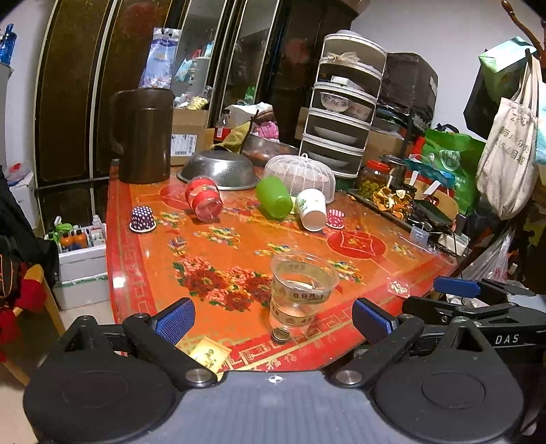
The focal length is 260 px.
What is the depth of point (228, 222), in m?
0.487
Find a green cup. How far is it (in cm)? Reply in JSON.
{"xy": [274, 197], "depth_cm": 51.5}
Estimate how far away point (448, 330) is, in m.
0.076
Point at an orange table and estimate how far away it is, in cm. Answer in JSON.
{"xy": [358, 219], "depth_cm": 65.8}
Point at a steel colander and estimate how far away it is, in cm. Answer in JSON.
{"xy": [218, 169], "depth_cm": 64.2}
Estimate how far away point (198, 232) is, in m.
0.433
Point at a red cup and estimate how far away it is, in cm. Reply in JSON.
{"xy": [204, 199], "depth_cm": 43.8}
